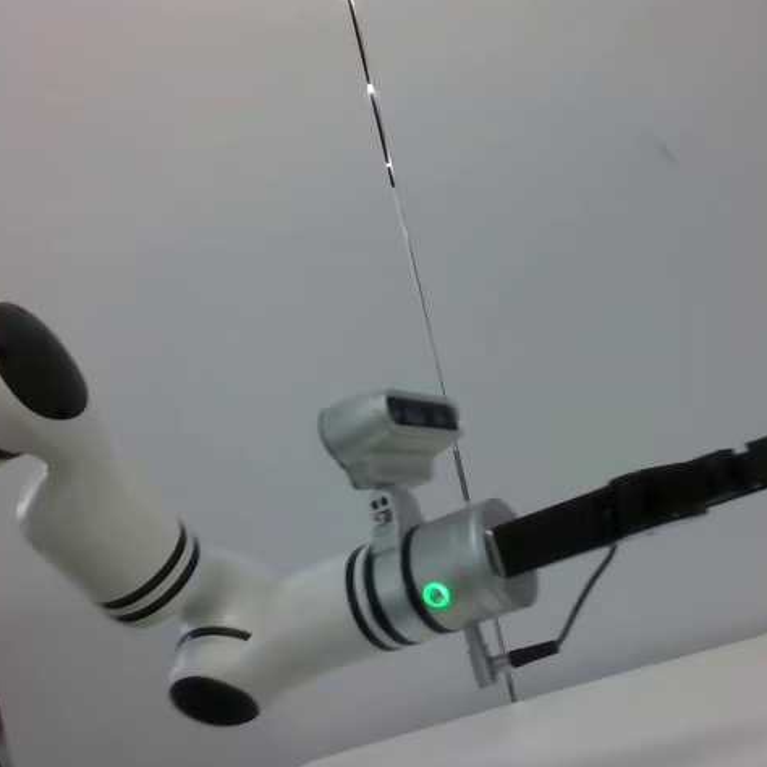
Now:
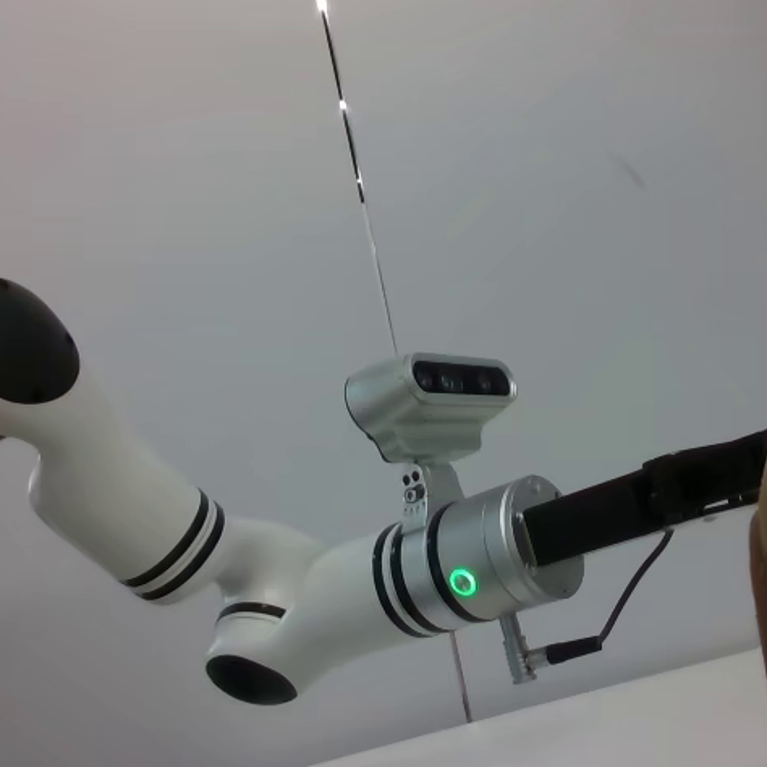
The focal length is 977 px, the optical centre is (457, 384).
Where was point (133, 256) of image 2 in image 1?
[168, 250]
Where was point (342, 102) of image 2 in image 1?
[370, 86]
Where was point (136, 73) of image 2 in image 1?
[166, 67]
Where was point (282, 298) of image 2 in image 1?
[316, 287]
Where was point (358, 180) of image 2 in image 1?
[387, 164]
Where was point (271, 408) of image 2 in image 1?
[308, 396]
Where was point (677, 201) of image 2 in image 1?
[709, 176]
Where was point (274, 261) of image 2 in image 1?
[307, 250]
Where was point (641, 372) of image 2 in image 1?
[677, 351]
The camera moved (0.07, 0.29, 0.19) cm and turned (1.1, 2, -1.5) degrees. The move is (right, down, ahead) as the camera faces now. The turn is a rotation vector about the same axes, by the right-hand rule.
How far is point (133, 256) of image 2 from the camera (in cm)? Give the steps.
Same point in image 1: (168, 250)
Lens distortion: small
Corrected for the turn = (168, 250) rotated by (-1.1, -2, 1.5) degrees = (135, 260)
Disparity in y = 260 − 256 = 4 px, too small to triangulate
Estimated depth ≈ 79.6 cm
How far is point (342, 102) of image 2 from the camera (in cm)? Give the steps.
Same point in image 1: (370, 86)
Lens distortion: small
Corrected for the turn = (370, 86) rotated by (-1.1, -2, 1.5) degrees = (344, 103)
Disparity in x = 344 − 342 = 2 px, too small to triangulate
Estimated depth ≈ 82.5 cm
